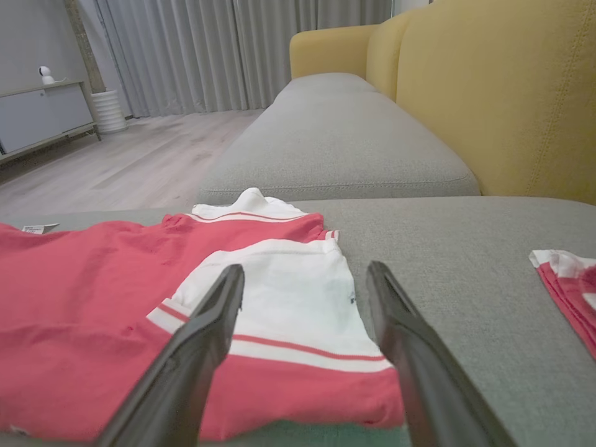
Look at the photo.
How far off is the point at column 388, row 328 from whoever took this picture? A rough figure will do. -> It's about 8 cm away.
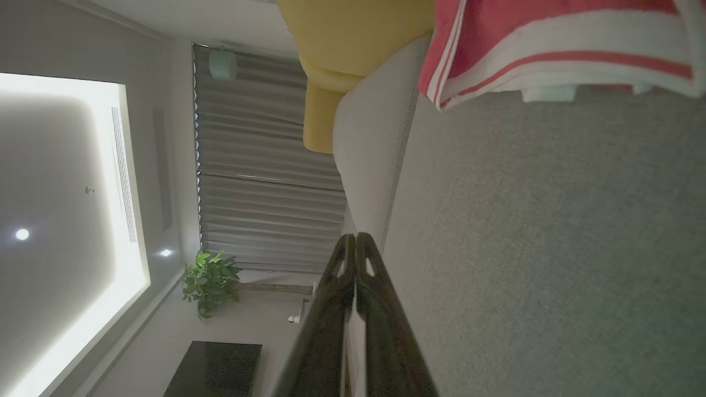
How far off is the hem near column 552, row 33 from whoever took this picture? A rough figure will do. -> It's about 11 cm away.
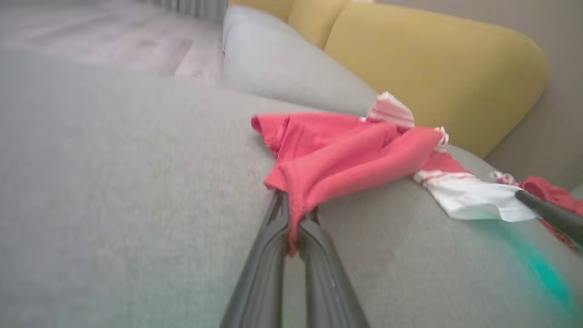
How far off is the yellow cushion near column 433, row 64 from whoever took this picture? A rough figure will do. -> It's about 71 cm away.
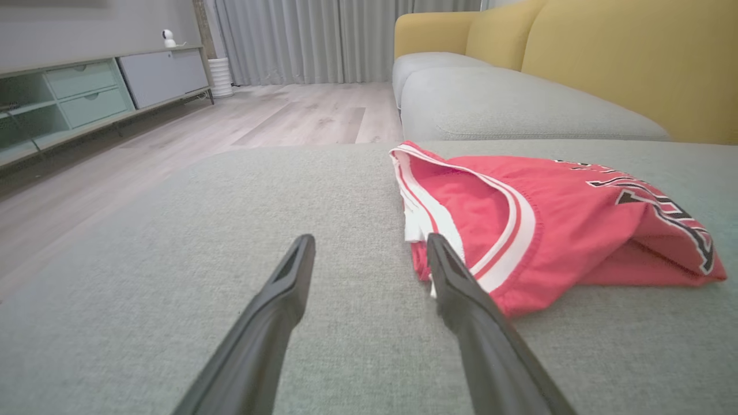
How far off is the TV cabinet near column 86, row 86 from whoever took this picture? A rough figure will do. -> It's about 146 cm away.
